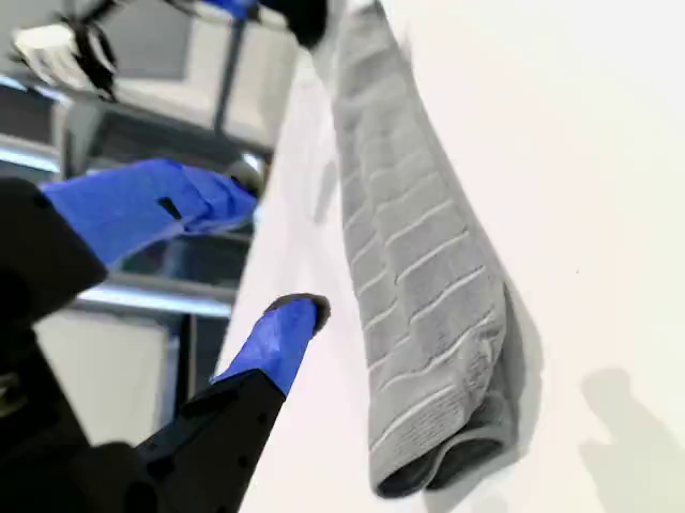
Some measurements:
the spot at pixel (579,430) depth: 0.170 meters
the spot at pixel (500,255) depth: 0.222 meters
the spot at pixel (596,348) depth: 0.169 meters
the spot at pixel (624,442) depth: 0.155 meters
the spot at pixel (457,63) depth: 0.288 meters
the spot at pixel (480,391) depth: 0.183 meters
